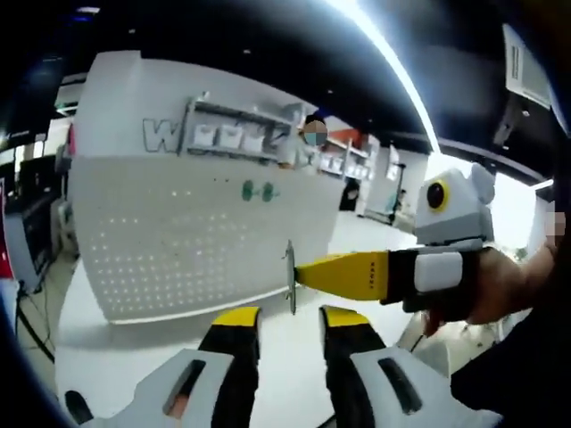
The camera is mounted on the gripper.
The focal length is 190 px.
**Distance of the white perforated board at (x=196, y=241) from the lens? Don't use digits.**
thirty-five centimetres

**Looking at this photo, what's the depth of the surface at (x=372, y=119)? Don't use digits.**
three hundred fifty-nine centimetres

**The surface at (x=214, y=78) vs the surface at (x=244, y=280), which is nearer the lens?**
the surface at (x=244, y=280)

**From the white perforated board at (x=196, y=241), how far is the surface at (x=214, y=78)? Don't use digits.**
two hundred ninety-three centimetres

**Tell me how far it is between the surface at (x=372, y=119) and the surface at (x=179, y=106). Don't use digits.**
three hundred eighty-five centimetres

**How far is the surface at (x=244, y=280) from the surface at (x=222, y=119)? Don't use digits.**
two hundred sixty-six centimetres

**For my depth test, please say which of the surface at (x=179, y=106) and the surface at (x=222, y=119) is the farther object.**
the surface at (x=222, y=119)

